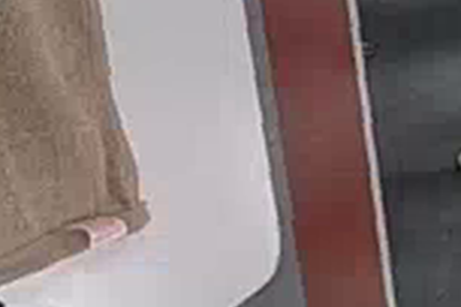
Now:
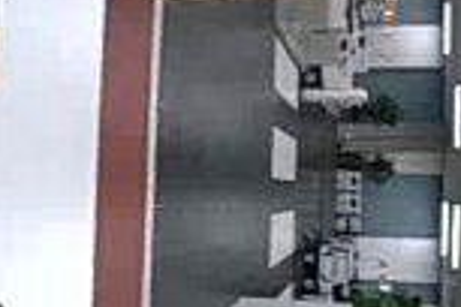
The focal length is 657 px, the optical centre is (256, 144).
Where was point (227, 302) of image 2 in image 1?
[459, 147]
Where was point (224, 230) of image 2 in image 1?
[444, 78]
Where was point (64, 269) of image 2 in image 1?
out of view
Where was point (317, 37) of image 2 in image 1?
out of view
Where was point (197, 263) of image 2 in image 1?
[419, 113]
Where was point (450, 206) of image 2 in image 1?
out of view
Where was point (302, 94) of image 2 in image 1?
out of view
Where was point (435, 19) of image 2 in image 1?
out of view
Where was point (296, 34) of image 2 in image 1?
out of view
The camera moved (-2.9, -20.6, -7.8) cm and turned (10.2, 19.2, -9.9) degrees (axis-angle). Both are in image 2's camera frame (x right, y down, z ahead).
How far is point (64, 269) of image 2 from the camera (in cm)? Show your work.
In image 1: out of view, so can't triangulate
Depth by eye: about 57.0 cm
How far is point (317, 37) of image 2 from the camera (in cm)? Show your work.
In image 1: out of view, so can't triangulate
Depth by eye: about 853.7 cm
